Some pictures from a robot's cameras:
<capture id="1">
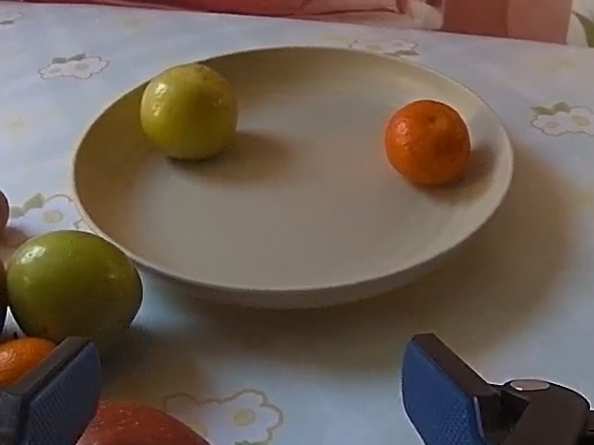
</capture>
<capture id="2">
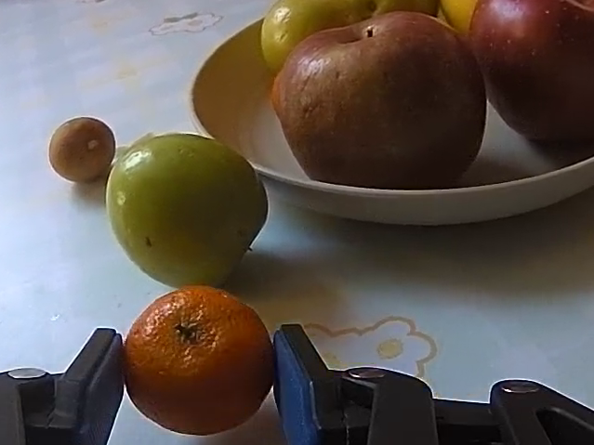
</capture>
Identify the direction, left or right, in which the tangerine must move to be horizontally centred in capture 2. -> Right.
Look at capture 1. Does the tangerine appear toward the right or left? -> Right.
